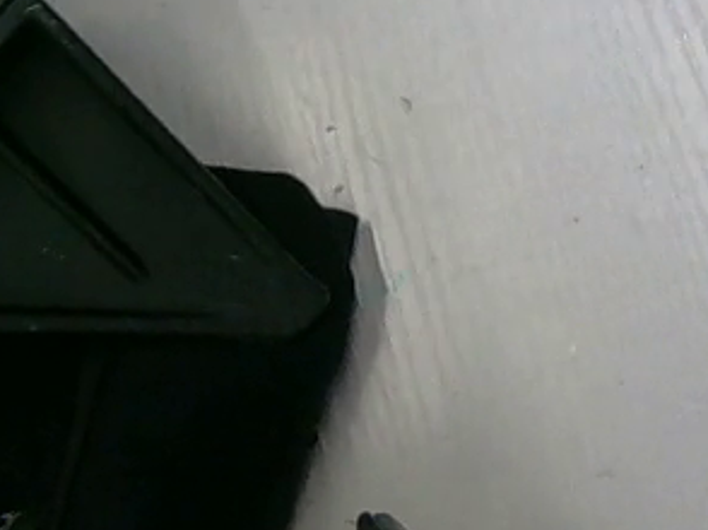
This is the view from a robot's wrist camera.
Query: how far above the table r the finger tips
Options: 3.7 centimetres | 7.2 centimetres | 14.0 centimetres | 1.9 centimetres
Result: 7.2 centimetres
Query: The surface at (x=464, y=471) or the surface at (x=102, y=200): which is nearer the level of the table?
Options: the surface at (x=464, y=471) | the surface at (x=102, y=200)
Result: the surface at (x=464, y=471)
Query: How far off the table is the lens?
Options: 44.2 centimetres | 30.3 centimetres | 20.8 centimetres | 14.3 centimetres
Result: 20.8 centimetres
